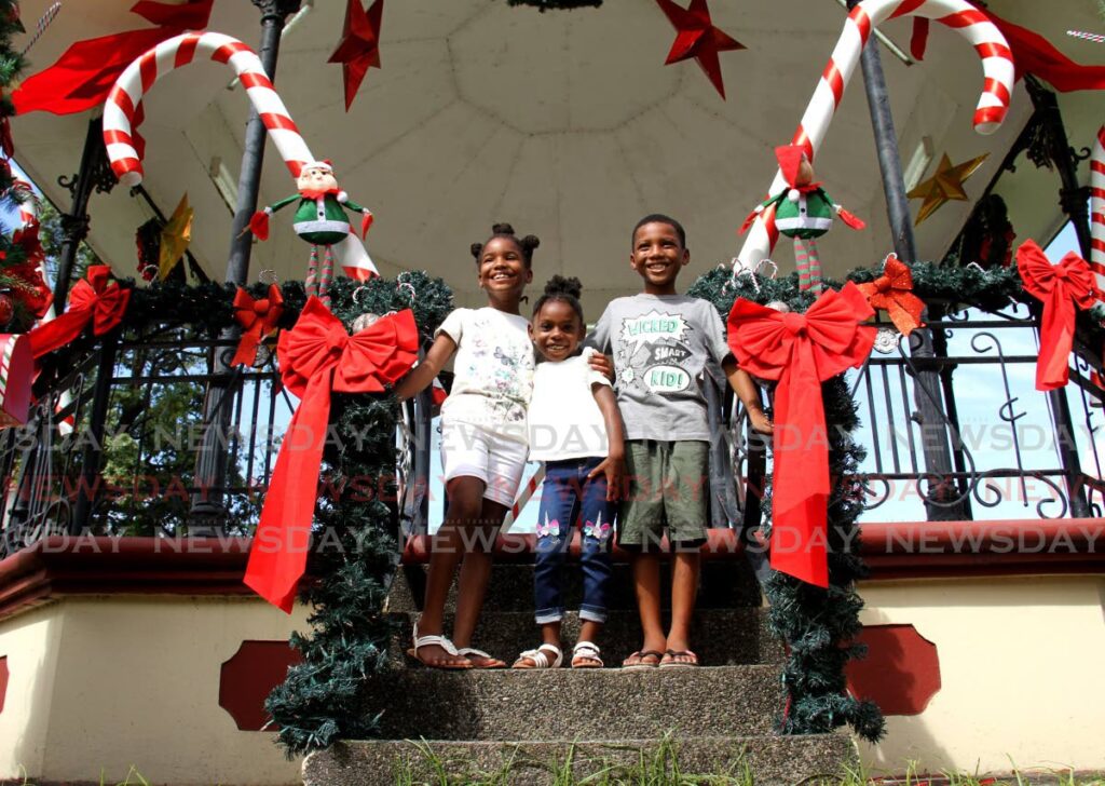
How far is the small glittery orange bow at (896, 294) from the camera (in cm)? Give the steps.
Opposite edges: (873, 280), (921, 326)
Physical size ≈ 22.9 cm
Size in the image = √((921 - 873)² + (326 - 280)²) = 66 px
Focal length ≈ 1030 px
Depth = focal length × physical size / size in the image = 1030 × 22.9 / 66 = 357.4 cm
